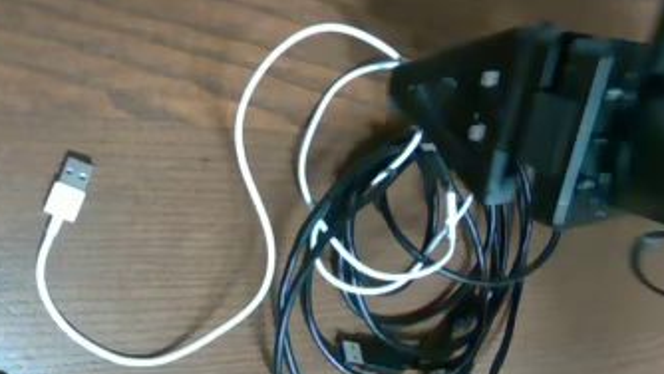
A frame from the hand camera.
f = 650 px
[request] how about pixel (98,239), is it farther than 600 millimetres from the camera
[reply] no
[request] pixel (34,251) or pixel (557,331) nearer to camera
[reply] pixel (34,251)
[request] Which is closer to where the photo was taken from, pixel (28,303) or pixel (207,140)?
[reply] pixel (28,303)
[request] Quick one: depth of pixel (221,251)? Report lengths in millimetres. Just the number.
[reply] 312
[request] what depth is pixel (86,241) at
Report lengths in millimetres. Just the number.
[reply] 274
